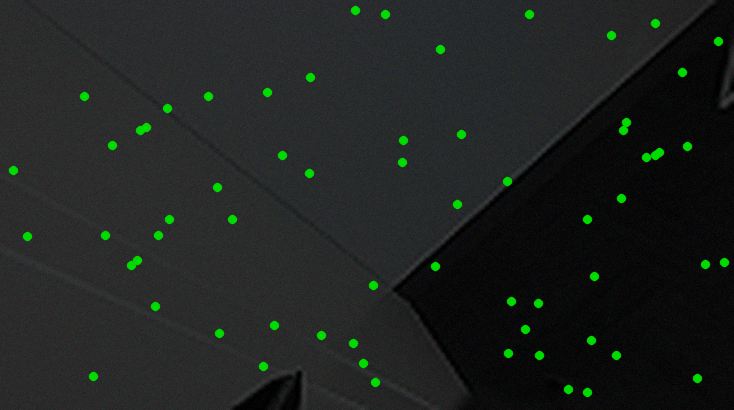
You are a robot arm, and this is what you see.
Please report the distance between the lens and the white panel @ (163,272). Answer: about 45.0 centimetres
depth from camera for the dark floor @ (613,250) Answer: about 100.2 centimetres
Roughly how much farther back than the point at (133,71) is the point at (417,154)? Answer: about 27.5 centimetres
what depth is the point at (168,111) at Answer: about 85.0 centimetres
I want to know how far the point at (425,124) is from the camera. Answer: about 104.2 centimetres
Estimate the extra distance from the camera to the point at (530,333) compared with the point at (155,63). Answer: about 19.5 centimetres
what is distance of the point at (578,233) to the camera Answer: about 108.2 centimetres
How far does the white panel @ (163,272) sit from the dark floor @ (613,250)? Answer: about 106.3 centimetres
